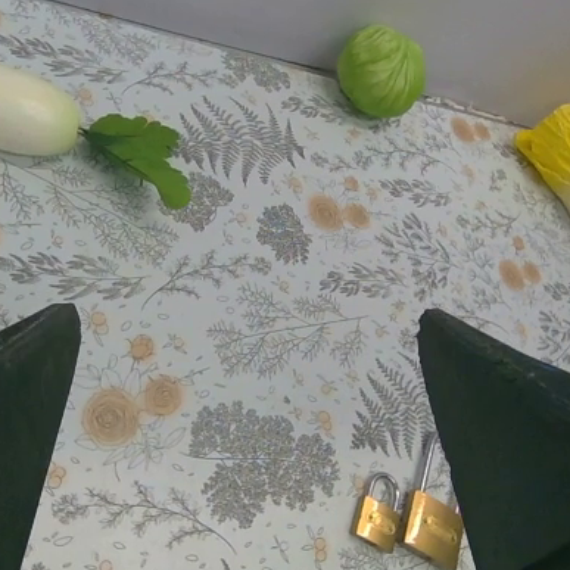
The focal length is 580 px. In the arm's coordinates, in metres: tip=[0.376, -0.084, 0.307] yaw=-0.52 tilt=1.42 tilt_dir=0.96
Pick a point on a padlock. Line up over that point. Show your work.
Padlock: pixel (376, 520)
Going straight down, the gripper lands at: (38, 470)
Offset right in the picture ≈ 0.257 m
Offset up in the picture ≈ -0.021 m
Picture right, in the arm's axes = (cos(yaw), sin(yaw)) = (cos(-0.52), sin(-0.52)) = (0.868, -0.497)
Picture up, in the arm's axes = (-sin(yaw), cos(yaw)) = (0.497, 0.868)
Move = offset right × picture right + offset up × picture up = 0.257 × (0.868, -0.497) + (-0.021) × (0.497, 0.868) = (0.213, -0.146) m
New position = tip + move = (0.376, -0.084) + (0.213, -0.146) = (0.589, -0.230) m
Distance to move = √(0.213² + (-0.146)²) = 0.258 m
Lined up already (within 0.02 m)? 0.258 ≥ 0.02, so no
